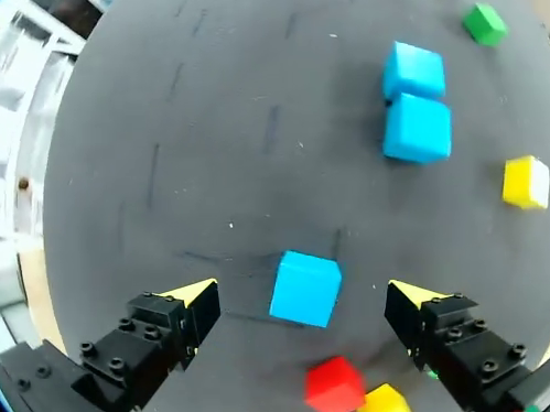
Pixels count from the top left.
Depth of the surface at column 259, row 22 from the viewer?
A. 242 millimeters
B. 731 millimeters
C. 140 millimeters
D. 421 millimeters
C
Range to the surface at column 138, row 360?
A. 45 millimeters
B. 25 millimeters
A
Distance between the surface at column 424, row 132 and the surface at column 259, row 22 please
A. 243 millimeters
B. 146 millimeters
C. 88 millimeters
B
